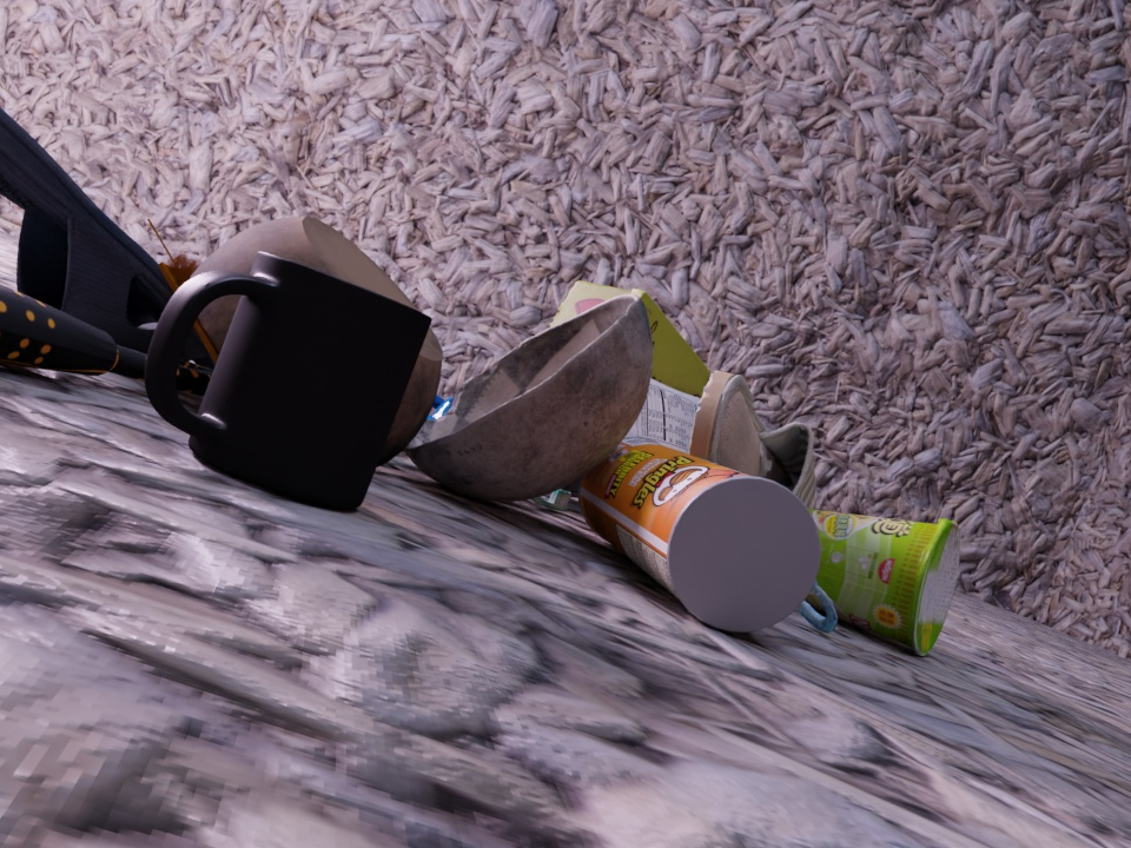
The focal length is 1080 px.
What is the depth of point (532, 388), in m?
0.65
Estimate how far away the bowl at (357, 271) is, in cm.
64.2
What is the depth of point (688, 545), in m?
0.58
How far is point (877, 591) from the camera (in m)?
0.74
